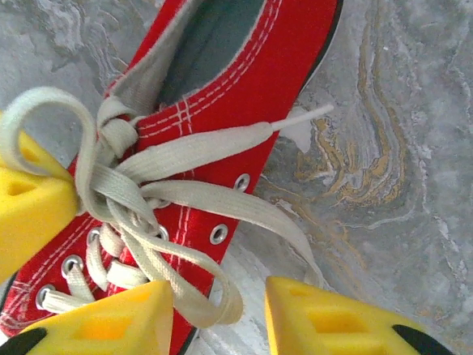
- If the marble at (372, 177) is dragged toward the red shoe at (225, 59), which side of the marble at (372, 177) leads, left or right?
= left
- Sorting items by how far they are from the camera, farthest first, does the marble at (372, 177) come after the red shoe at (225, 59)?
= no
- From the camera's view, a person staring at the red shoe at (225, 59) hears 'look at the marble at (372, 177)'. Which way do they turn, right or left?
= right
